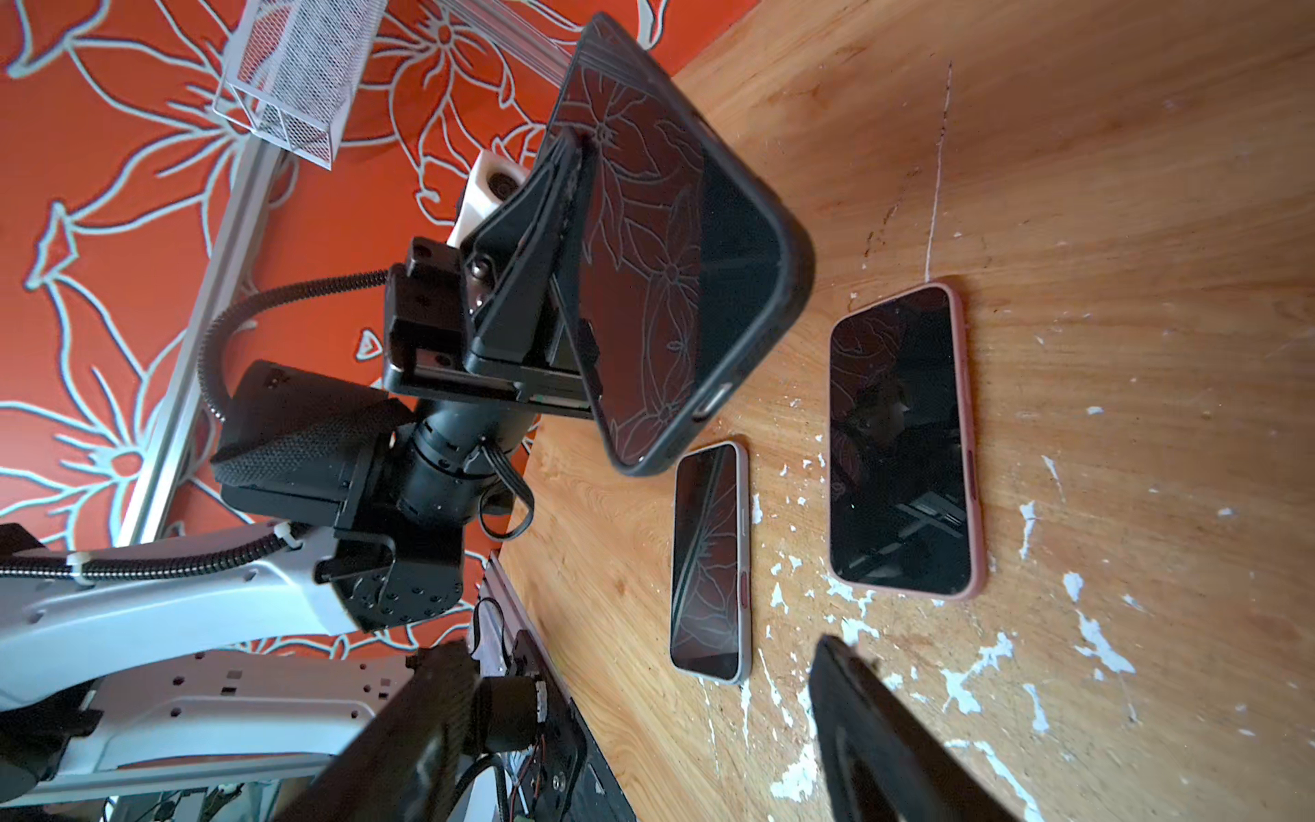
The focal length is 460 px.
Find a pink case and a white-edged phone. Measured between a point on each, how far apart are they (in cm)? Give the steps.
Pink case: at (899, 440), depth ≈ 24.2 cm
White-edged phone: at (711, 562), depth ≈ 33.1 cm
Difference in the image plane ≈ 12.4 cm
Depth difference = 33.1 - 24.2 = 8.9 cm
Straight-line distance = sqrt(difference in the image plane^2 + depth difference^2) = sqrt(12.4^2 + 8.9^2) = 15.3 cm
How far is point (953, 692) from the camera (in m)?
0.203
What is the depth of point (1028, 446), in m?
0.204
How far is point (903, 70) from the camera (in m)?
0.315
